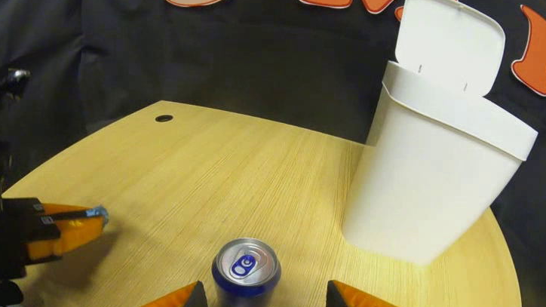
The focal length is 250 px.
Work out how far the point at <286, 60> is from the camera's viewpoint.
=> 21.8 in
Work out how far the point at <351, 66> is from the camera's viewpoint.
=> 20.0 in
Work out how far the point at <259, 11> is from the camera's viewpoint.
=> 18.8 in
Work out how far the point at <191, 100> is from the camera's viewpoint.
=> 29.0 in
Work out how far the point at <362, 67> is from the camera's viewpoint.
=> 19.7 in
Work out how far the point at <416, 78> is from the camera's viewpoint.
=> 7.6 in
